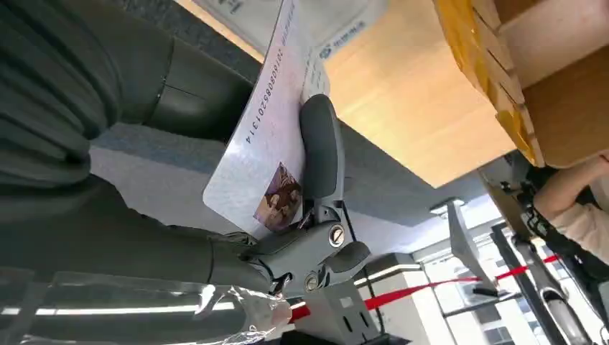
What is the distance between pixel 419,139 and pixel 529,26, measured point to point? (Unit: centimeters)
22.1 cm
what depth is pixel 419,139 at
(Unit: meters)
0.407 m
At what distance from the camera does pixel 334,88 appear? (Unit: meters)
0.284 m
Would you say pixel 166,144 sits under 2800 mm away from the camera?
yes
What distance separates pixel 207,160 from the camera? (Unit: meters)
1.543 m
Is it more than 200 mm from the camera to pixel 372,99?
yes
